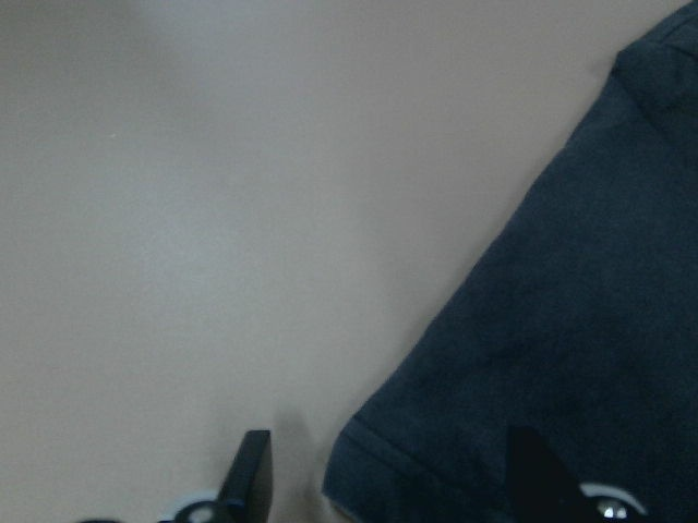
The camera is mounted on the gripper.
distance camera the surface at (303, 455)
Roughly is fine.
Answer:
18 cm.
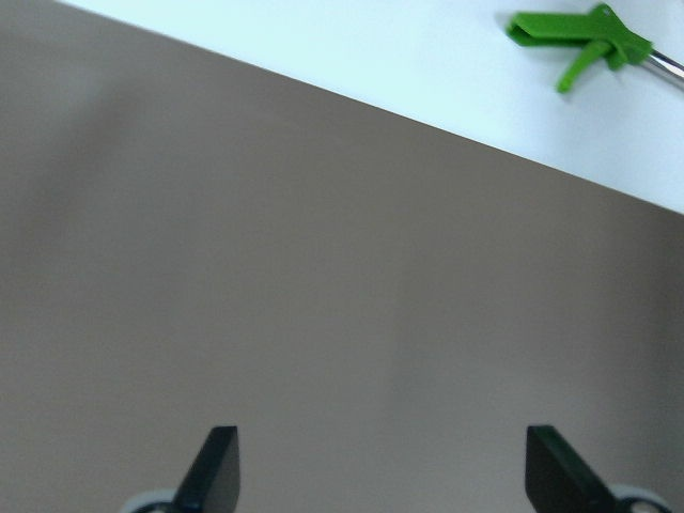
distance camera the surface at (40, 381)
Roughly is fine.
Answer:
25 cm.
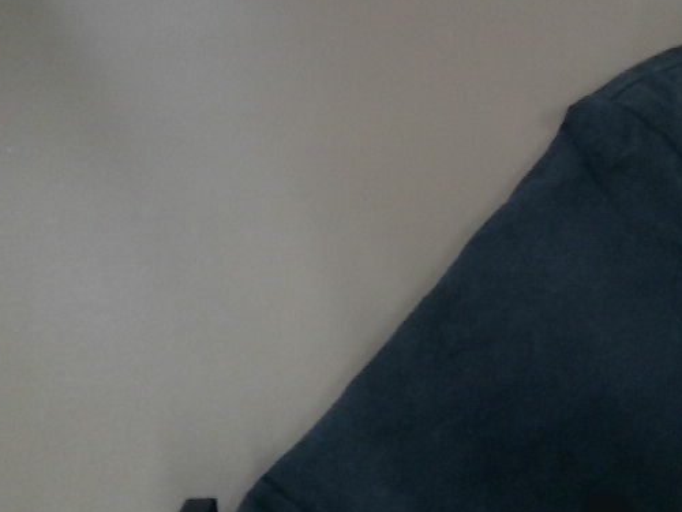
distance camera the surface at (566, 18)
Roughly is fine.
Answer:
36 cm.
